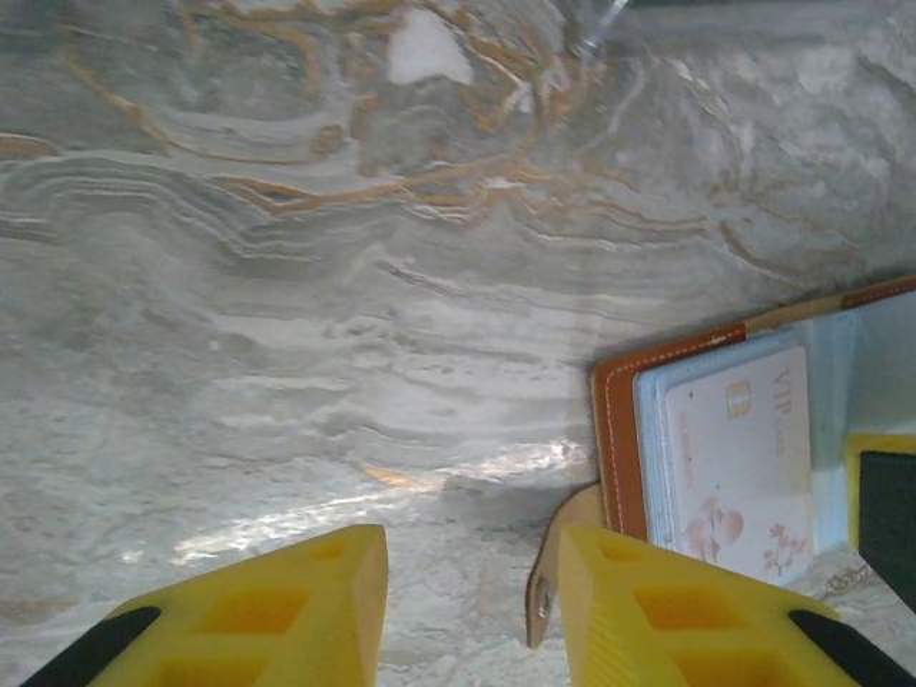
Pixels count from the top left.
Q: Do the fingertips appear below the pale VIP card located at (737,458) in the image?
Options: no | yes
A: yes
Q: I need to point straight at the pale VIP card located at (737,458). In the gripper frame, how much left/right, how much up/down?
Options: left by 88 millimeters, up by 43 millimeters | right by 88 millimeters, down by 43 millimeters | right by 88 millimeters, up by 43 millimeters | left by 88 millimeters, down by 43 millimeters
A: right by 88 millimeters, down by 43 millimeters
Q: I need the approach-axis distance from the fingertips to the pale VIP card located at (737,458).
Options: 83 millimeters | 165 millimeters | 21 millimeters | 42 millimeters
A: 83 millimeters
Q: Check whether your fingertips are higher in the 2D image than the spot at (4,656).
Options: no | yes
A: yes
